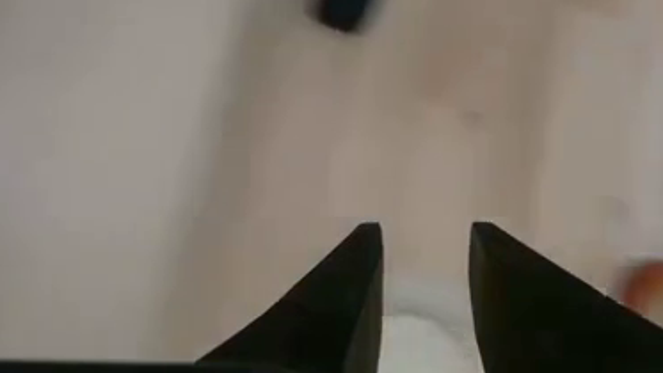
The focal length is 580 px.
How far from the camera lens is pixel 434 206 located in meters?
0.383

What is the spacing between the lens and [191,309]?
0.363 m

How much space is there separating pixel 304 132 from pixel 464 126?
0.110m

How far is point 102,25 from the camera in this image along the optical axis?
0.228 meters

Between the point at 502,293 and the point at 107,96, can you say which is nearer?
the point at 502,293

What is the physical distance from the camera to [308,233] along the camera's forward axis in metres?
0.374

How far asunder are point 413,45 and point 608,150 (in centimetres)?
15.9

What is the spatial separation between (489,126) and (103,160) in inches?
10.26

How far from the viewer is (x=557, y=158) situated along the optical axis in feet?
1.292

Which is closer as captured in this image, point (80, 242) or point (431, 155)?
point (80, 242)

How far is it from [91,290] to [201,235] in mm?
150

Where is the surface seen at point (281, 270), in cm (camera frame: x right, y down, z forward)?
(-3.1, 5.2, 37.0)

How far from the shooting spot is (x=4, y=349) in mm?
214

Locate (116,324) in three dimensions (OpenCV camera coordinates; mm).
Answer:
(-78, 50, 218)

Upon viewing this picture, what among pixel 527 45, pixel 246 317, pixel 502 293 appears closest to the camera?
pixel 502 293

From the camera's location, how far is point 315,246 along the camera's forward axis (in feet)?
1.225

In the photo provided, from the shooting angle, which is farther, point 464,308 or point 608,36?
point 608,36

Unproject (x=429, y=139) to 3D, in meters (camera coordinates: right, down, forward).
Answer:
(0.067, -0.032, 0.387)

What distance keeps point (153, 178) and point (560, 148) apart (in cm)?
28.7

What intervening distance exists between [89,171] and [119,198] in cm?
1.5

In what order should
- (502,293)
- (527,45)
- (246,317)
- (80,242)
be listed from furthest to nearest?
(527,45)
(246,317)
(80,242)
(502,293)

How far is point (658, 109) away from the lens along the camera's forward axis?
40.5 cm

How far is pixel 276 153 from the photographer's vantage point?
37.8 centimetres
